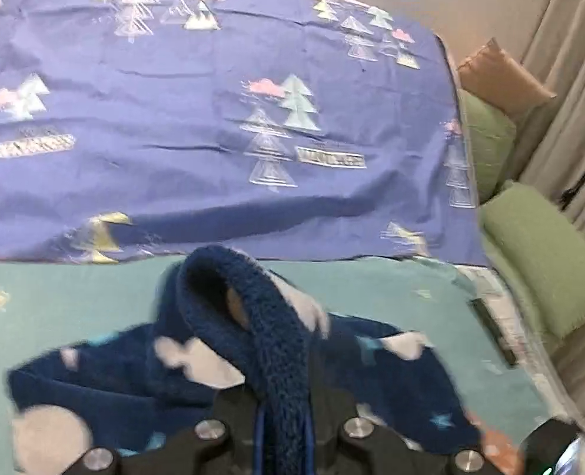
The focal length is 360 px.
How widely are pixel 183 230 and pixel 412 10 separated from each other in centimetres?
108.0

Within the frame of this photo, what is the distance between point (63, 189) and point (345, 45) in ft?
2.56

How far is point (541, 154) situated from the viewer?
116.4cm

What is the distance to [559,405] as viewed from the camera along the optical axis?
562 mm

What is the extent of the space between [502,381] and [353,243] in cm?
37.2

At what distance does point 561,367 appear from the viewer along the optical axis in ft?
3.34

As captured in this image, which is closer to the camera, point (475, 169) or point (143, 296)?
point (143, 296)

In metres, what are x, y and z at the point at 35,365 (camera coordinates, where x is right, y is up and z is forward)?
(-0.206, -0.099, 0.222)

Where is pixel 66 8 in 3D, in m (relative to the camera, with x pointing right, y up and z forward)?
(-0.526, 0.563, 0.605)

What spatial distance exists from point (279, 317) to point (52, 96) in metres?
0.75

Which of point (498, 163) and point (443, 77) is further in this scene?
point (498, 163)

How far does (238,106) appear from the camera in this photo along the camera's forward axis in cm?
69.3

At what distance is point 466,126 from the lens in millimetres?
1026

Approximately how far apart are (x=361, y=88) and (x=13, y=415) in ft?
3.11

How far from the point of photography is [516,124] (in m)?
1.21

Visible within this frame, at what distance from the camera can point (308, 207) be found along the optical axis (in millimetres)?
670

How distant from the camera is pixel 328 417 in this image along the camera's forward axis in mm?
80

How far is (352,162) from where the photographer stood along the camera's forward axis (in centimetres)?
77.8

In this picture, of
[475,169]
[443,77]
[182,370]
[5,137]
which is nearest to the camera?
[182,370]

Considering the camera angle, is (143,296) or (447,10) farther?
(447,10)

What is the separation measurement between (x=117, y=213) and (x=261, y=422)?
0.48 meters

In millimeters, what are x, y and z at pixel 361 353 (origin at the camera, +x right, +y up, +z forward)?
(70, -116, 346)

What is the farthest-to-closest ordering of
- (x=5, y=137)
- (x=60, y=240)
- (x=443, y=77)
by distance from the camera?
(x=443, y=77), (x=5, y=137), (x=60, y=240)
